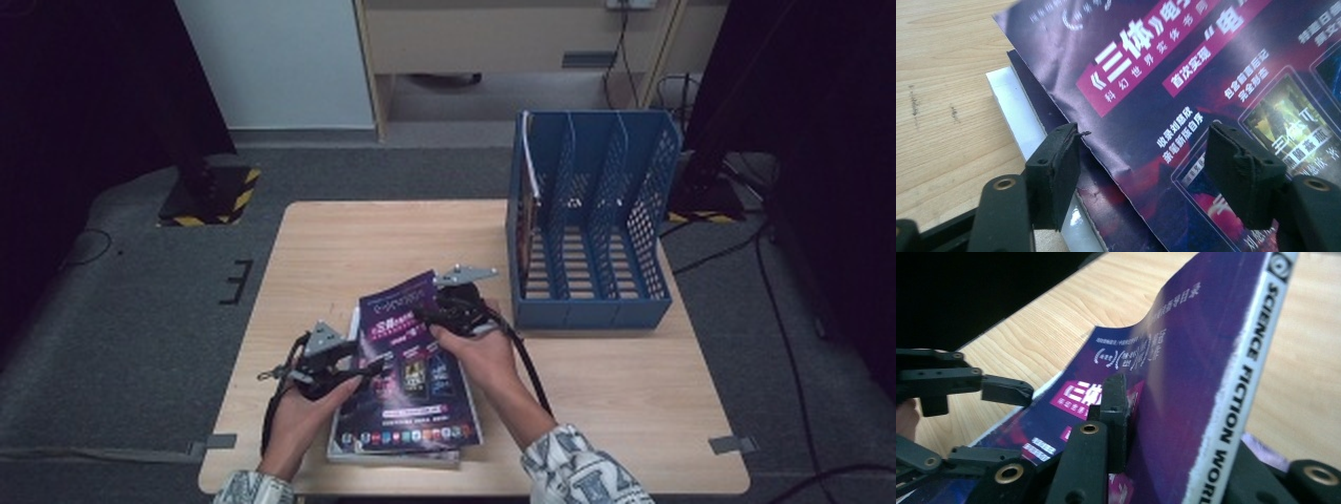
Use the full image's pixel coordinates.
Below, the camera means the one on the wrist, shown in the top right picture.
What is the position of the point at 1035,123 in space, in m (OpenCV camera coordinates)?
(-0.048, -0.002, 0.131)

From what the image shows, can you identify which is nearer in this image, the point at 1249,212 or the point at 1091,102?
the point at 1249,212

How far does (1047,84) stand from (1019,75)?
0.101 ft

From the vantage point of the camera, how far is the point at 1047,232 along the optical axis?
0.393 feet

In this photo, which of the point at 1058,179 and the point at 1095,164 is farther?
the point at 1095,164

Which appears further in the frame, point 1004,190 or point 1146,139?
point 1146,139

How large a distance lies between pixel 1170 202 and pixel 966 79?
17.0 cm

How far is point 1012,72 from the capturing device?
152 mm

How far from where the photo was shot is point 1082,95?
125mm

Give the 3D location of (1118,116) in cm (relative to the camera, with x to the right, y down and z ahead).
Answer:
(0.0, -0.5, 12.3)

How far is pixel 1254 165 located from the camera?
0.219ft

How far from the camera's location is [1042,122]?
12.4cm

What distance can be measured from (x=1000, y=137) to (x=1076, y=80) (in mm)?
67

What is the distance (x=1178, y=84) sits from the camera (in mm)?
127

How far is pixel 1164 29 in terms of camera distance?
13.1cm

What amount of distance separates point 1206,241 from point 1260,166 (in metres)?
0.06

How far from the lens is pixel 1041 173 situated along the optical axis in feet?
0.22

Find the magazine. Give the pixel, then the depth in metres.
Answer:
(1190,68), 0.129 metres
